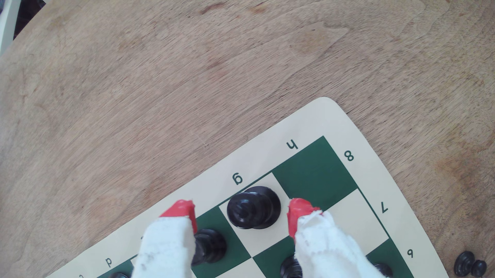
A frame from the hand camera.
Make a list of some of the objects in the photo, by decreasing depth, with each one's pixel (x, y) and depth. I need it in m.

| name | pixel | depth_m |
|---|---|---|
| green and white chessboard | [316, 154] | 0.184 |
| black chess piece | [211, 246] | 0.164 |
| black chess piece | [256, 207] | 0.162 |

